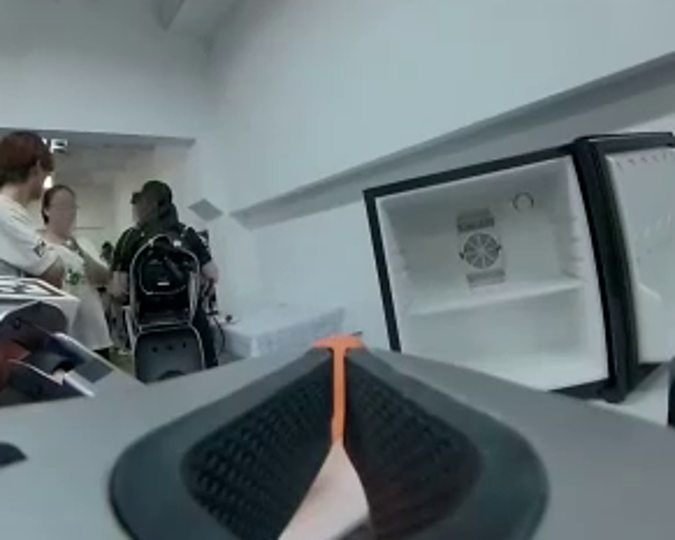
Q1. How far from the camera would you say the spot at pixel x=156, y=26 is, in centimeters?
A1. 220.2 cm

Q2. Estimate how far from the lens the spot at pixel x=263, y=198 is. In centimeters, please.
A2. 223.9 cm

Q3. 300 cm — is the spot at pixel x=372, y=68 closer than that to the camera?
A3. Yes

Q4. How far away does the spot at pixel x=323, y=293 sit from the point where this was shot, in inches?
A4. 85.2 in

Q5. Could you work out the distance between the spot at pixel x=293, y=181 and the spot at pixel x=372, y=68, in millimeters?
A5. 816 mm

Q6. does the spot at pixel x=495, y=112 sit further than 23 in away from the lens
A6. Yes

